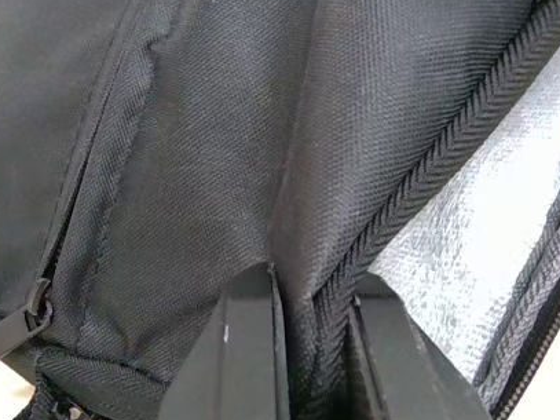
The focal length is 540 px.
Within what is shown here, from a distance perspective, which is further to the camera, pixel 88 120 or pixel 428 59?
pixel 88 120

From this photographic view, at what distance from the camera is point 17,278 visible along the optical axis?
0.437 feet

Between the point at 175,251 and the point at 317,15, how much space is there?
2.12 inches

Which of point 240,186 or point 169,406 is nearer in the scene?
point 169,406

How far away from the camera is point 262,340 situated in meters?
0.068

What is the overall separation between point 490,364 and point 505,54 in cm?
5.5

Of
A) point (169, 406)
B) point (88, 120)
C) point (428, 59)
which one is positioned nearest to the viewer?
point (169, 406)

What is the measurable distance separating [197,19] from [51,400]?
8.8 centimetres

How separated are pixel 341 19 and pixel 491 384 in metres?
0.071

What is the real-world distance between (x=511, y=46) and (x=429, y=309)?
47mm

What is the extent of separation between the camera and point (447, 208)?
10.1cm

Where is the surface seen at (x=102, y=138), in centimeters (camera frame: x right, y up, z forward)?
(-4.0, 1.6, 12.1)

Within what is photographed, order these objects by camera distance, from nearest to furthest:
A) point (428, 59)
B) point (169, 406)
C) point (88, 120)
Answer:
point (169, 406) < point (428, 59) < point (88, 120)

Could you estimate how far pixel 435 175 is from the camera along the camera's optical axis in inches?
3.36

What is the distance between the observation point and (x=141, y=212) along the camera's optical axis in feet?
0.380

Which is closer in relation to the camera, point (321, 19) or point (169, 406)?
point (169, 406)

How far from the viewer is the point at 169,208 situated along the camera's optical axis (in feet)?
0.370

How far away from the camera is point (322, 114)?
0.090m

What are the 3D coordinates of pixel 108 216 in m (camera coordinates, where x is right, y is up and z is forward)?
(-0.039, -0.002, 0.119)

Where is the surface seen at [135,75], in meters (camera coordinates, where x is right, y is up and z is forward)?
(-0.033, 0.031, 0.122)

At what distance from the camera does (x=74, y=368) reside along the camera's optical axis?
0.361 feet

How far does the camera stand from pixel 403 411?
6.2 cm

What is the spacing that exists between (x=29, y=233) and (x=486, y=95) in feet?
0.360
